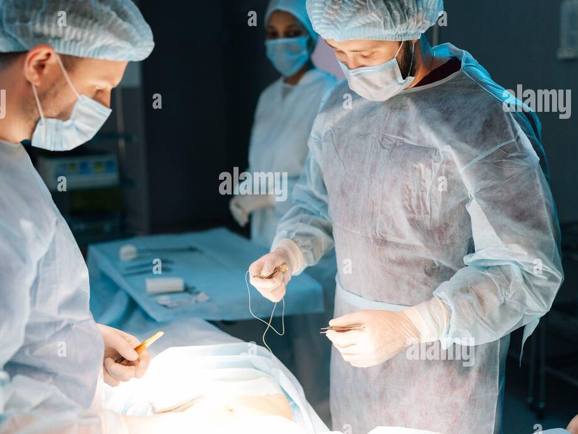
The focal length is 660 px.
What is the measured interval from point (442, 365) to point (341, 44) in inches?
32.0

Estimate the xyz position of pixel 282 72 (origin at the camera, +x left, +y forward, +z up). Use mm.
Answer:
(35, 3178, 696)

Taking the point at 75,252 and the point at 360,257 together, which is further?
the point at 360,257

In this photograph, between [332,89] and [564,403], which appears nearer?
[332,89]

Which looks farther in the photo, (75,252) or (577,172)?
(577,172)

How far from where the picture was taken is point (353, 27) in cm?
148

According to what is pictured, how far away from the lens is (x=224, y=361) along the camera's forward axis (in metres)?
1.72

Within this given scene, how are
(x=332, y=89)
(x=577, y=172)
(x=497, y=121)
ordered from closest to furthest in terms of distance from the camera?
(x=497, y=121), (x=332, y=89), (x=577, y=172)

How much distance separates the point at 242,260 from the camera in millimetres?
2871

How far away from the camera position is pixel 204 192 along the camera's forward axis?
611cm

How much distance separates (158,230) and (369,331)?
463cm

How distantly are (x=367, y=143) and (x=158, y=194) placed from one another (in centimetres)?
452

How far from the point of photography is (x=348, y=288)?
5.78ft

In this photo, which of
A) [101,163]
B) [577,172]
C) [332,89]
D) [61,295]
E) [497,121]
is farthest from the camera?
[101,163]

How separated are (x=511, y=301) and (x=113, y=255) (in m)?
1.95

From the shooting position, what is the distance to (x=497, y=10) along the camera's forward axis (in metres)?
2.47

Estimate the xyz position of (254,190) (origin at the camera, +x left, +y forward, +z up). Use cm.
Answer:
(17, 312, 13)

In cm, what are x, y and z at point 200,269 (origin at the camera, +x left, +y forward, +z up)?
(37, 273, -22)

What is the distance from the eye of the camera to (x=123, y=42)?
1.20 m

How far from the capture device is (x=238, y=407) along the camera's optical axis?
4.82 ft

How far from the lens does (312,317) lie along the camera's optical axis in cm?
265

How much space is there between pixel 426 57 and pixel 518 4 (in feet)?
3.99

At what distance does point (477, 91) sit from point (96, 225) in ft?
9.57
